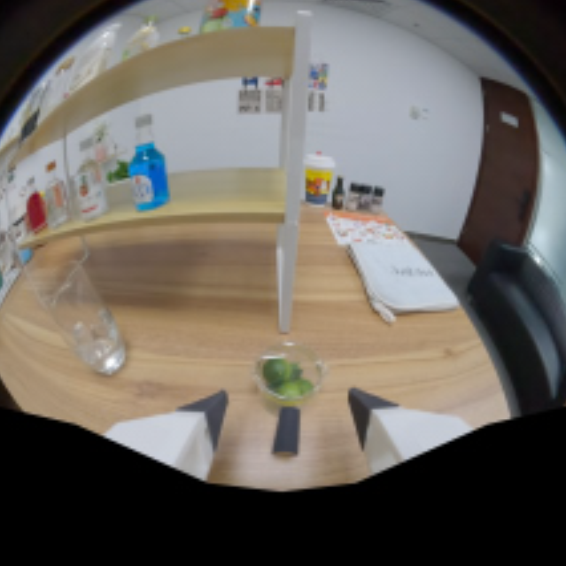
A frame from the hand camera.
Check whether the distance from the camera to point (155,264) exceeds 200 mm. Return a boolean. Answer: true
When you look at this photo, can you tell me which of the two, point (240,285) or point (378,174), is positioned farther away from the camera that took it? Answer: point (378,174)
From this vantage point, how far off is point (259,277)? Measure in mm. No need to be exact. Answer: approx. 376 mm
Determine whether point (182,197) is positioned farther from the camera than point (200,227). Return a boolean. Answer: false
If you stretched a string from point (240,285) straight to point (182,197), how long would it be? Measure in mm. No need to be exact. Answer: approx. 173 mm
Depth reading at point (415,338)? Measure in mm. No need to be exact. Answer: approx. 286 mm
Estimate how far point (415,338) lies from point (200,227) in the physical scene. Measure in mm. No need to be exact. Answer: approx. 495 mm
